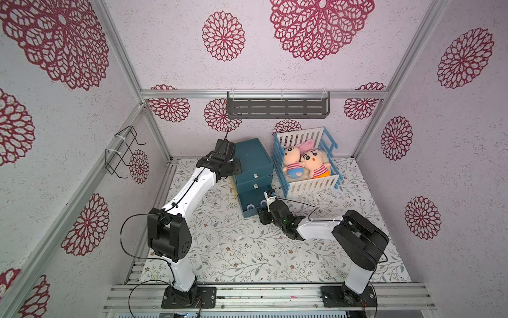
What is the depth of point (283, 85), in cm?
94.1
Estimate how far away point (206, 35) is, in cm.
78.0
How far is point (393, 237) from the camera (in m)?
0.95
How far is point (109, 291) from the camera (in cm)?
77.3
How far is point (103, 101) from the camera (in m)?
0.74
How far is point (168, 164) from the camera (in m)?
1.27
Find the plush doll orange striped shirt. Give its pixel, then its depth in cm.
(312, 160), 102.5 cm
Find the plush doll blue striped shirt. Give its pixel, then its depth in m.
(295, 170), 1.056 m
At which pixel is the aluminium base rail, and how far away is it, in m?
(328, 296), 0.754 m
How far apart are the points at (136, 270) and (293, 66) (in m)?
1.12
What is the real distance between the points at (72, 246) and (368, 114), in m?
1.39
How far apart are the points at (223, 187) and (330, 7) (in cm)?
89.5
